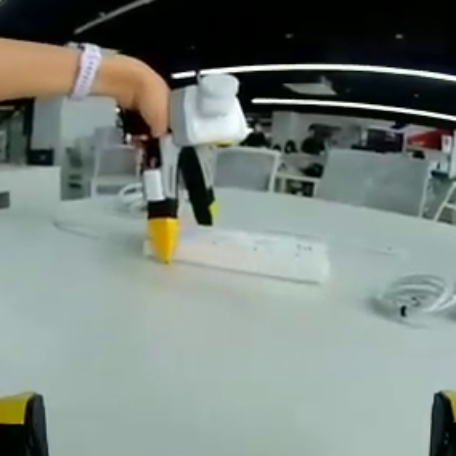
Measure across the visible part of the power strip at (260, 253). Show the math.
Physical size ≈ 16.1 cm
Edge pixels: (179, 241), (328, 264)
Size in pixels = √((328 − 179)² + (264 − 241)²) = 151 px
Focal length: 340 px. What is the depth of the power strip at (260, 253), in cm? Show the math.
Distance from the camera = focal length × physical size / size in pixels = 340 × 16.1 / 151 = 36.3 cm
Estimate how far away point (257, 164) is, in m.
2.025
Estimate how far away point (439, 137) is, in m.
3.683
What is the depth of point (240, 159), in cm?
200.3
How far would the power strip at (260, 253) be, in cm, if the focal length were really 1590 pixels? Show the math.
Distance from the camera = focal length × physical size / size in pixels = 1590 × 16.1 / 151 = 169.5 cm
